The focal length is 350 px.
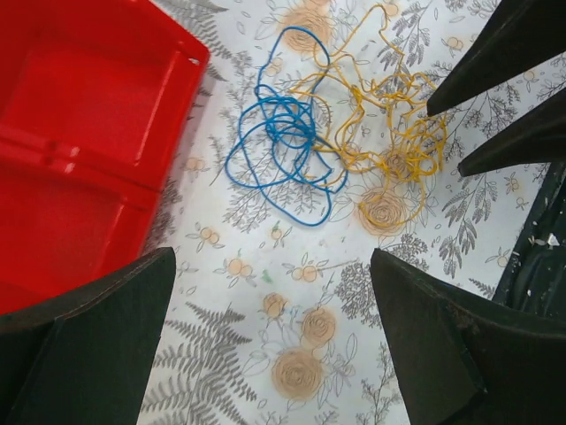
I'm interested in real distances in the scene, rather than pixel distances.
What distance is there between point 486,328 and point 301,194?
8.84 inches

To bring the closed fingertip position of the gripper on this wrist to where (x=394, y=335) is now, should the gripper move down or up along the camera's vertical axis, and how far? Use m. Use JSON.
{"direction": "down", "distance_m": 0.023}

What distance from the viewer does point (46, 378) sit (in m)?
0.067

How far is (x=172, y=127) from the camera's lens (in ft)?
0.865

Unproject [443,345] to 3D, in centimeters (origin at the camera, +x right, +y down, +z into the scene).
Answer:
(4.2, 3.2, 8.6)

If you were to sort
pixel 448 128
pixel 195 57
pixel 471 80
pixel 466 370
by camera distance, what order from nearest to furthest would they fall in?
pixel 466 370 → pixel 471 80 → pixel 195 57 → pixel 448 128

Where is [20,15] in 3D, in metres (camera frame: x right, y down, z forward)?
(-0.209, -0.164, 0.282)

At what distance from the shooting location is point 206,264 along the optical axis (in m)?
0.286

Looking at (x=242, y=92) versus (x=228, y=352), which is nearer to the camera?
(x=228, y=352)

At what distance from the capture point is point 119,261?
25.1 cm

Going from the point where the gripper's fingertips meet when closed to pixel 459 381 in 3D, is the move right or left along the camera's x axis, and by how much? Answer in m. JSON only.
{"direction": "right", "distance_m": 0.043}

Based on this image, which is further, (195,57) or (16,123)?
(16,123)

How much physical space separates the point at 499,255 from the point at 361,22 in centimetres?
22.9

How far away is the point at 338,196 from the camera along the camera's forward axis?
0.287 metres

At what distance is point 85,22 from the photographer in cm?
26.8

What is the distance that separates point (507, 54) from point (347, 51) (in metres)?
0.145

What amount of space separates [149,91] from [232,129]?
81mm

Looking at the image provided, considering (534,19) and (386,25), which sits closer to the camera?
(534,19)

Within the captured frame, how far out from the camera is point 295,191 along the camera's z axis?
0.289m

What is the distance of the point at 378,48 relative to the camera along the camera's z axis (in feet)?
0.979

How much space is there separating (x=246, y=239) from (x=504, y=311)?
0.718 feet

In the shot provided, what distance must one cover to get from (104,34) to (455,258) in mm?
337

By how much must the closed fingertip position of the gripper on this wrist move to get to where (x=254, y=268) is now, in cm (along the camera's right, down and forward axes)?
(-1.6, 2.5, 13.4)

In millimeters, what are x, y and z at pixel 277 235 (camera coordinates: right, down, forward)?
(1, 16, 286)

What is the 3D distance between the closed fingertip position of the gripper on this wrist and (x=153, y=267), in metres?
0.050

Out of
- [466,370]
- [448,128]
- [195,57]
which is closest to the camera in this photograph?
[466,370]

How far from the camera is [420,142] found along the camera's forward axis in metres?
0.289
